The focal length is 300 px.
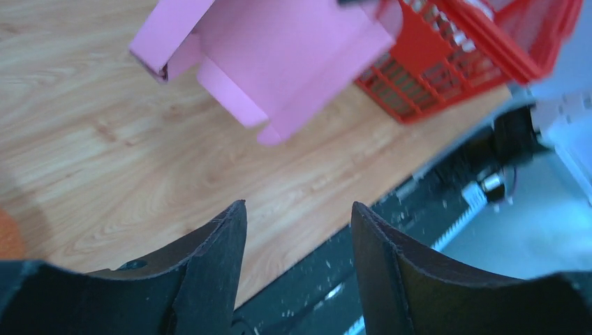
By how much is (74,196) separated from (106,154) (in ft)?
0.20

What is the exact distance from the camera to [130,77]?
1.378ft

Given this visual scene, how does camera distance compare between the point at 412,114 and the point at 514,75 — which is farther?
the point at 412,114

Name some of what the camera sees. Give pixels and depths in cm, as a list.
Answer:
- red basket (412, 98): 48.8 cm
- rail (458, 225): 53.7 cm

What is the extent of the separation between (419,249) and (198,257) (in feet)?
0.21

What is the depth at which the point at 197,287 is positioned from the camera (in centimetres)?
7.7

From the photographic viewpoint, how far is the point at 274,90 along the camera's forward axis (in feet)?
0.85

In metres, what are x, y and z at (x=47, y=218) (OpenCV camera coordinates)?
(-0.294, 0.056, 0.344)

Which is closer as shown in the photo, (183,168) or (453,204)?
(183,168)

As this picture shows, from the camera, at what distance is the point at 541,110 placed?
1.466 ft

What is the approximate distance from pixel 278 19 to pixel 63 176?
1.060ft

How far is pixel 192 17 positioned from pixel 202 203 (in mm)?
276

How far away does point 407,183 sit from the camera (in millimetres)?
530

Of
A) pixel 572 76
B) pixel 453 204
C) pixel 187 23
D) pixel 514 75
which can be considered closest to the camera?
pixel 187 23

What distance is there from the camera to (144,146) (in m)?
0.40

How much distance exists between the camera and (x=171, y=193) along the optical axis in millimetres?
398

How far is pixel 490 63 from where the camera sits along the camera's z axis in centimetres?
36.2

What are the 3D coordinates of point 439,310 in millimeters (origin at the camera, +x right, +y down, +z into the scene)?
(26, 26, 56)
